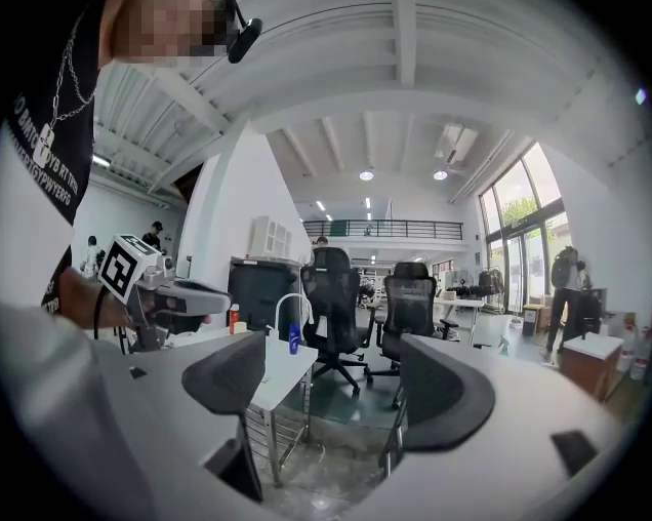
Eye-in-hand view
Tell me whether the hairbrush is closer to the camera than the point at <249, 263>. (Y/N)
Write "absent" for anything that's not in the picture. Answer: absent
